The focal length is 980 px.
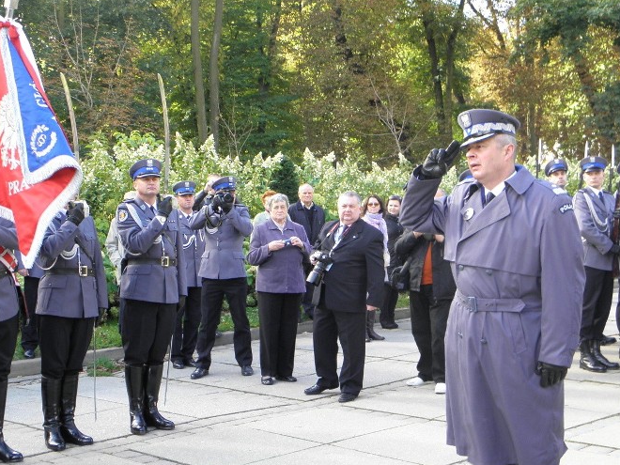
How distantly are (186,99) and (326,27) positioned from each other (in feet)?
19.5

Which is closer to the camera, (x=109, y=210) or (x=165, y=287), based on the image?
(x=165, y=287)

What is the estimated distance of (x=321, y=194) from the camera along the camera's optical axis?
17475 millimetres

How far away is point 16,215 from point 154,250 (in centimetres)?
157

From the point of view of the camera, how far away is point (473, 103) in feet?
132

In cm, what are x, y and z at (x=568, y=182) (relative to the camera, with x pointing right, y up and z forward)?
(664, 128, 2537)

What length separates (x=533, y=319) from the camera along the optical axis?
4316 mm

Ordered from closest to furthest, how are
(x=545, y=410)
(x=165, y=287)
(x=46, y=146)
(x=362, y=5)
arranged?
1. (x=545, y=410)
2. (x=46, y=146)
3. (x=165, y=287)
4. (x=362, y=5)

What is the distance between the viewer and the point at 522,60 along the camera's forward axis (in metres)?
33.7

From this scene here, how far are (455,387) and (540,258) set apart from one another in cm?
73

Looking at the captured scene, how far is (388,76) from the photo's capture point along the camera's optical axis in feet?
123

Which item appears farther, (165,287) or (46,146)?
(165,287)

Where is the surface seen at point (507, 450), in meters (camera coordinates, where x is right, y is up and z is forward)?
(0.87, -0.96, 4.37)

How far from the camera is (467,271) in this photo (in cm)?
449

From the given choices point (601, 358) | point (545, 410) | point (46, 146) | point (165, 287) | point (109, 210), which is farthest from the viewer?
point (109, 210)

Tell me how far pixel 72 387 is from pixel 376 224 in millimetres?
6689

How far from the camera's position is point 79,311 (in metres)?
7.18

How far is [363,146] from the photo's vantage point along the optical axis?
3748 cm

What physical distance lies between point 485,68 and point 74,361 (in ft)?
109

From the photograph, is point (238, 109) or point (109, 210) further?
point (238, 109)

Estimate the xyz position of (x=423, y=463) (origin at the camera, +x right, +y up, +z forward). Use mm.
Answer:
(771, -1574, 6716)

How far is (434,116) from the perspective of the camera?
126 feet

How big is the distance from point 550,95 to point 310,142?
30.7 ft
